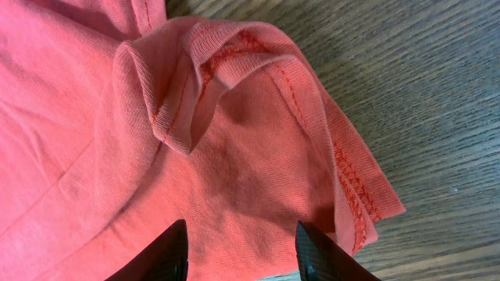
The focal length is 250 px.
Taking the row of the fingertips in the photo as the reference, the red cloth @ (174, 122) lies above it.
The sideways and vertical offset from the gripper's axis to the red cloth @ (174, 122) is 2.7cm left and 3.7cm up.
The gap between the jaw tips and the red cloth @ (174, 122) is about 5.0cm.
